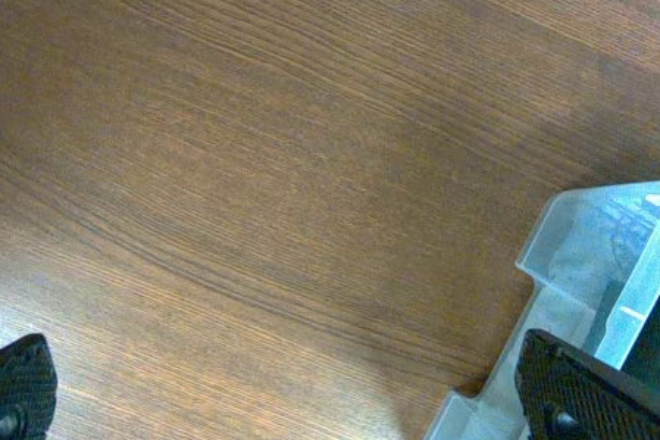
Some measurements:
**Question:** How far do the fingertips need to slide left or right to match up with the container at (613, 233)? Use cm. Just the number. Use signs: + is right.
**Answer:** 18.7

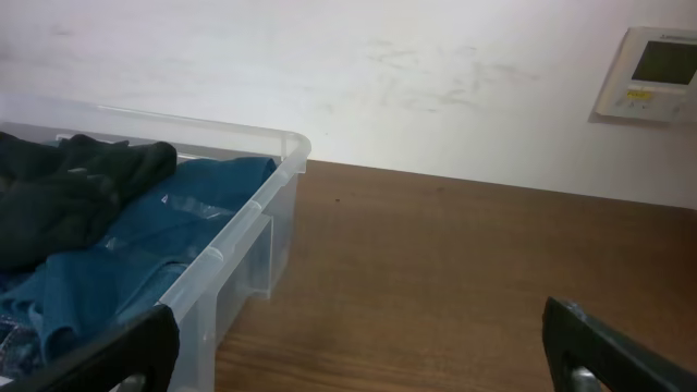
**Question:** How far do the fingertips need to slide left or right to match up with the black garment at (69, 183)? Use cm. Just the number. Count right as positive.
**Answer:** -19.6

